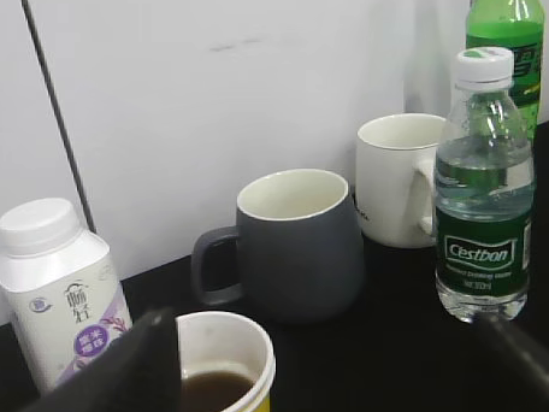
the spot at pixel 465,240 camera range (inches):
14.2
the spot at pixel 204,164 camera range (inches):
19.9
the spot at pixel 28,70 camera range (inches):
16.5
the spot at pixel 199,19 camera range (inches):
18.1
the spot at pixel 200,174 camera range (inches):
19.9
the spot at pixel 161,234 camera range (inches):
20.0
